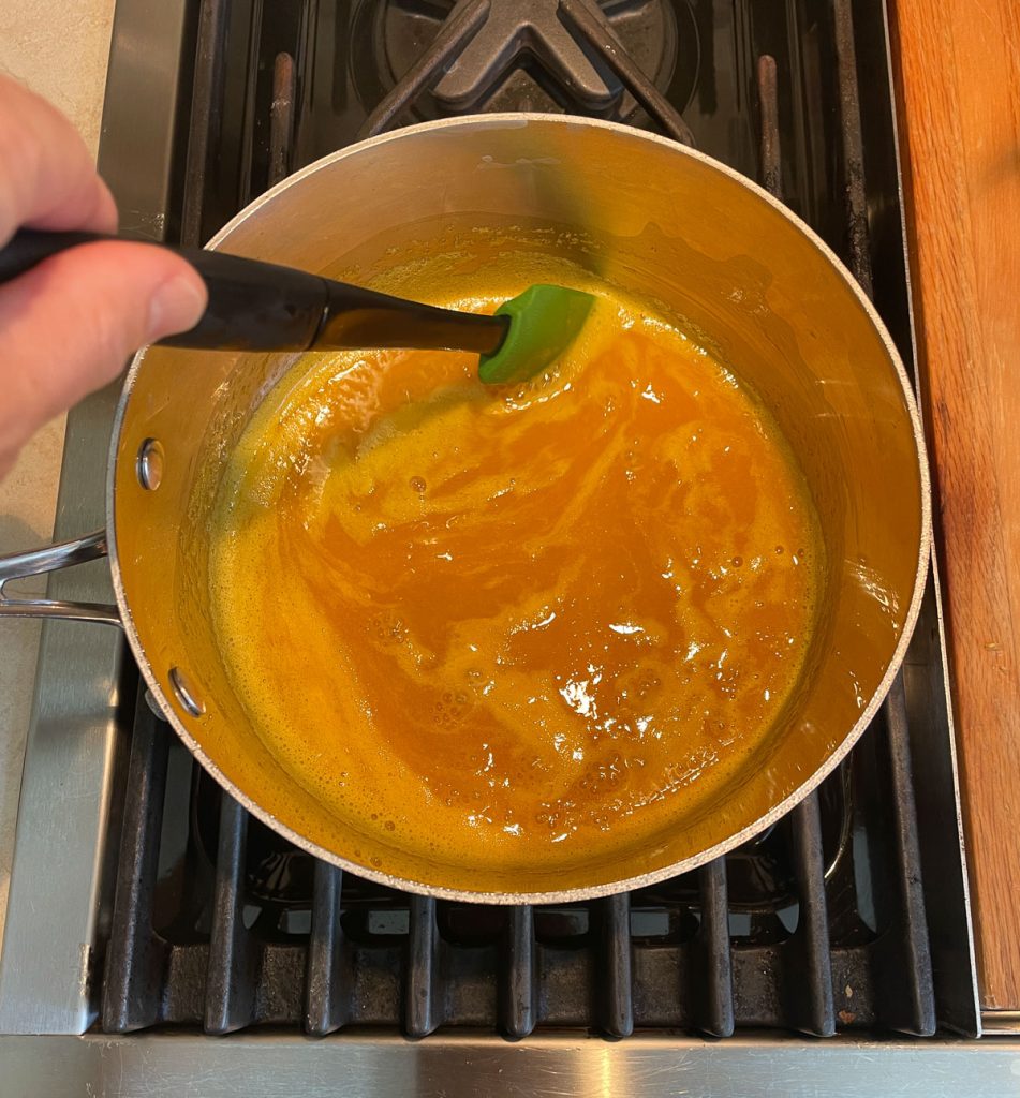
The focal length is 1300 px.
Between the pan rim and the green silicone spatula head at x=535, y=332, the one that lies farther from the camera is the green silicone spatula head.
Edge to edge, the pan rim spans 19.0 cm.
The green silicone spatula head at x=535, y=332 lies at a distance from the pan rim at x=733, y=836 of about 16.9 cm.
